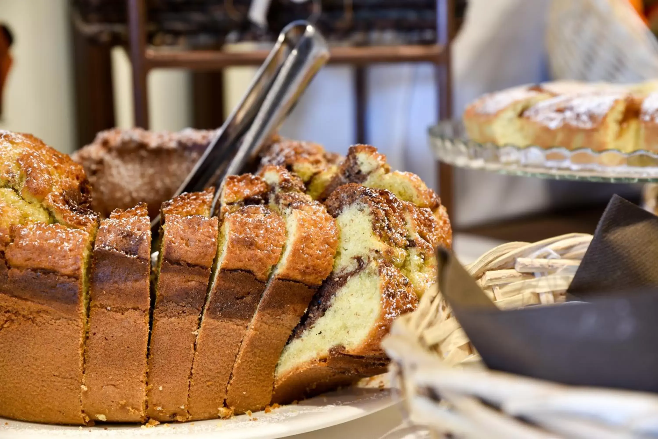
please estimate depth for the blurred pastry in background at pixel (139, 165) 51cm
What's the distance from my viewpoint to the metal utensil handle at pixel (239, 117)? 49cm
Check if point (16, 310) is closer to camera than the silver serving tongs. Yes
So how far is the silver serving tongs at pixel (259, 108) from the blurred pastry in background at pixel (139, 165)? 7cm
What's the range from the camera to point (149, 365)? 40cm
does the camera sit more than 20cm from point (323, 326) Yes
